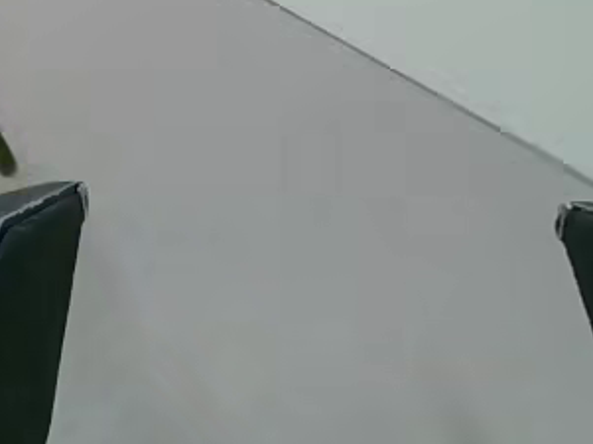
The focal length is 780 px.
is pixel [40, 223] closer than 10 cm to the camera
Return JSON.
=> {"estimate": true}
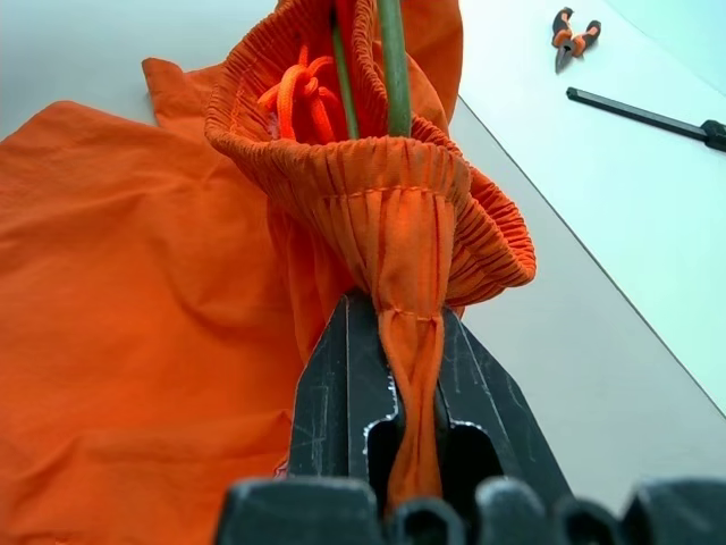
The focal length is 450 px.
is pixel [123, 426] closer than 30 cm to the camera
Return JSON.
=> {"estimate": true}
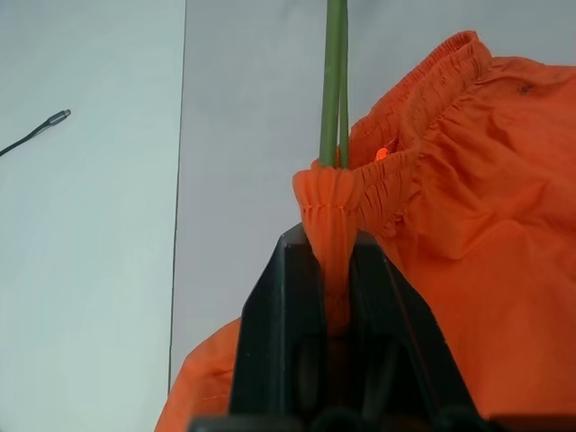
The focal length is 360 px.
is pixel [76, 313] closer than 53 cm to the camera
Return JSON.
=> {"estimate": true}
